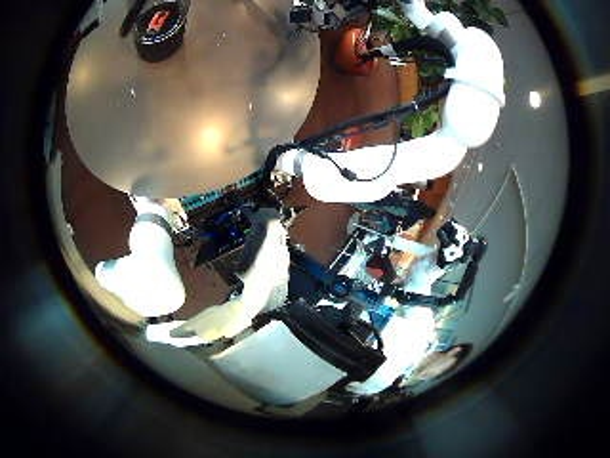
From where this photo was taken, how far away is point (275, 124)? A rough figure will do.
Around 0.4 meters

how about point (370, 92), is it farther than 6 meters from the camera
No

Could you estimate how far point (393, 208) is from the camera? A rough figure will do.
Around 2.1 meters

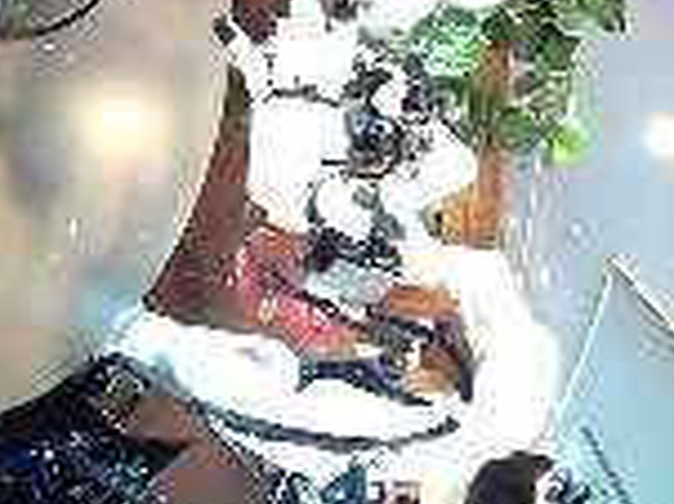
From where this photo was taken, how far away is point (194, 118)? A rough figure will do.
Around 0.6 meters

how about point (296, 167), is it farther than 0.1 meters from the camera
Yes

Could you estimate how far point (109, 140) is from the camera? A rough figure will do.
Around 0.4 meters

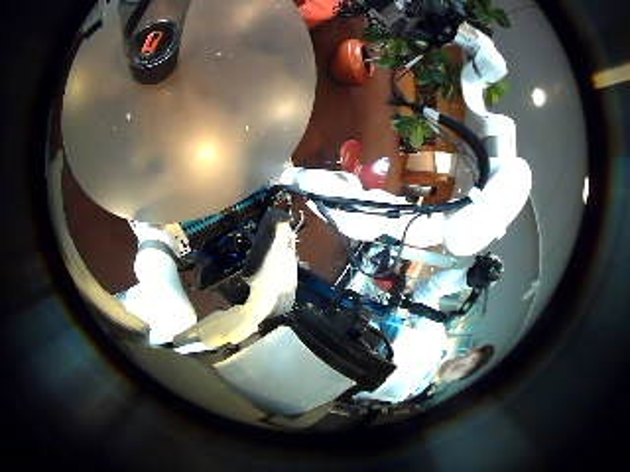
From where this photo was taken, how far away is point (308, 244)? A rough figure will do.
Around 1.8 meters

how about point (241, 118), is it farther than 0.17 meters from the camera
Yes

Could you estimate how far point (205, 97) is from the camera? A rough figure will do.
Around 0.3 meters

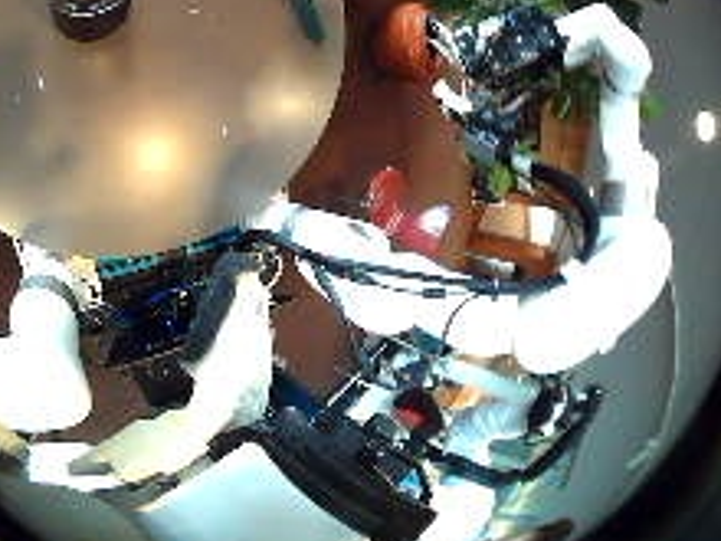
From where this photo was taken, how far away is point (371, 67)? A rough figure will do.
Around 1.6 meters

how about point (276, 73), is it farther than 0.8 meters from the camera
No

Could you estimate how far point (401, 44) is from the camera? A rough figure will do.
Around 1.2 meters

